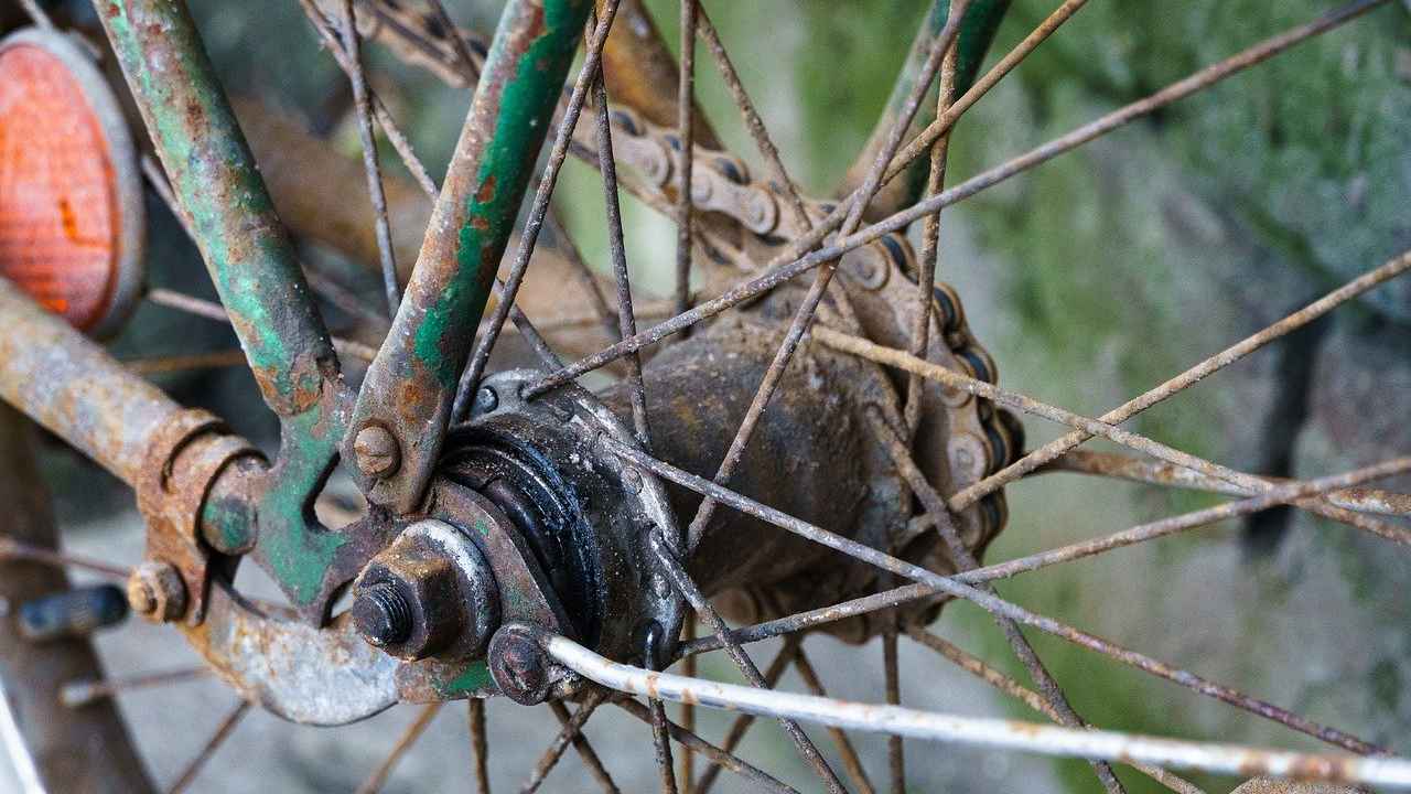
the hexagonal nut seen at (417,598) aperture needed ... 1.8 cm
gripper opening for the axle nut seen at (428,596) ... 2.0 cm
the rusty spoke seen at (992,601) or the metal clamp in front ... The rusty spoke
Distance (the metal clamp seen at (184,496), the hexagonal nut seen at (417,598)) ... 6.7 cm
